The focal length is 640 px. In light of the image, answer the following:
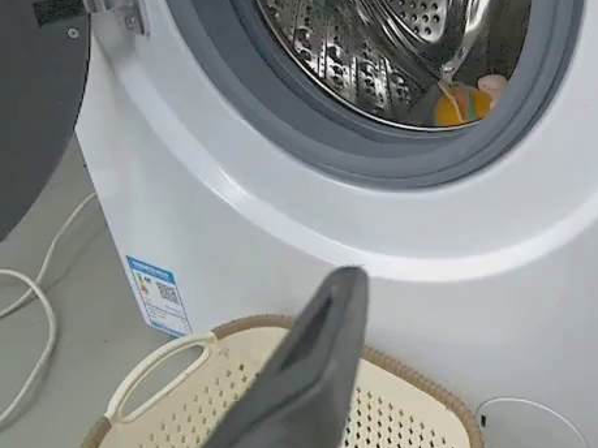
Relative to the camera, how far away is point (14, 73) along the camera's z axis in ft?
1.81

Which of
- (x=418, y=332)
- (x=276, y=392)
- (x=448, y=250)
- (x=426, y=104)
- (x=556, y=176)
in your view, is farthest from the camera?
(x=426, y=104)

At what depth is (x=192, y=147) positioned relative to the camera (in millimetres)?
639

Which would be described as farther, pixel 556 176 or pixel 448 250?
pixel 448 250

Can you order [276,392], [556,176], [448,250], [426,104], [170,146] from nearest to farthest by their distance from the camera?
[276,392] → [556,176] → [448,250] → [170,146] → [426,104]

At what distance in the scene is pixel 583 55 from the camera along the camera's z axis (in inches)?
14.77

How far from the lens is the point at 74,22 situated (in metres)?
0.56

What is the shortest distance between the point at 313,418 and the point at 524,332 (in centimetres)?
45.1

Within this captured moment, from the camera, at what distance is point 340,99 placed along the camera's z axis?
622 millimetres

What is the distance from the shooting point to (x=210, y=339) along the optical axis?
650 mm

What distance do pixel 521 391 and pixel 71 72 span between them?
0.46 m

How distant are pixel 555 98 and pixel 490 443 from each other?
36.0cm

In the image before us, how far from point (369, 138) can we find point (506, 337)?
0.22 metres

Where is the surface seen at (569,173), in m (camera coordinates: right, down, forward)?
(0.186, -0.036, 0.419)

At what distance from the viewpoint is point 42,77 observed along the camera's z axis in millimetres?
564

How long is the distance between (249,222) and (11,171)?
0.616ft

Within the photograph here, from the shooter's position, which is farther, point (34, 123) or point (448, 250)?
point (34, 123)

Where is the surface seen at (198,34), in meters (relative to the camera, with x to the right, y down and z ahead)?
(-0.077, -0.153, 0.565)

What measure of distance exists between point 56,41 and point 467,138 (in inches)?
12.86

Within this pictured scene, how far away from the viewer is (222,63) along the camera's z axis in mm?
569

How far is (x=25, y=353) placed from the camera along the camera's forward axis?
902 mm

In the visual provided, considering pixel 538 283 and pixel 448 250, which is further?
pixel 448 250

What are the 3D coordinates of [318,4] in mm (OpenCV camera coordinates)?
(26, -271, 823)
